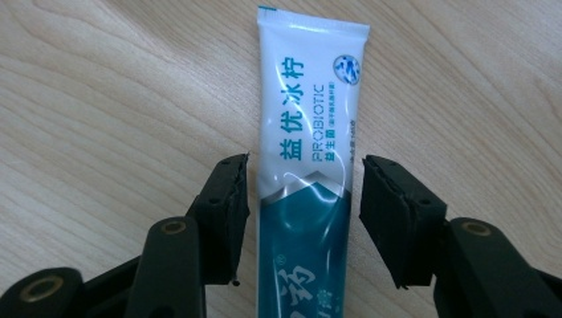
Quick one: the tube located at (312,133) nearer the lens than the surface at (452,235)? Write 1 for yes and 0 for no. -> 0
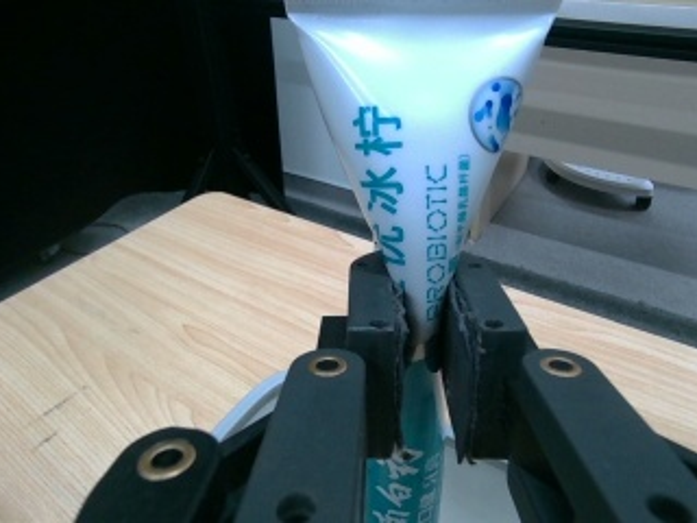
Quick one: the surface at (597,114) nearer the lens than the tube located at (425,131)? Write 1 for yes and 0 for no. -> 0
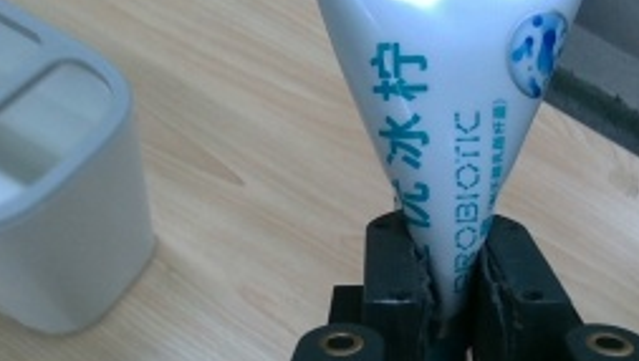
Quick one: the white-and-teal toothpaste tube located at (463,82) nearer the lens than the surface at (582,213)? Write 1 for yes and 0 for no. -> 1
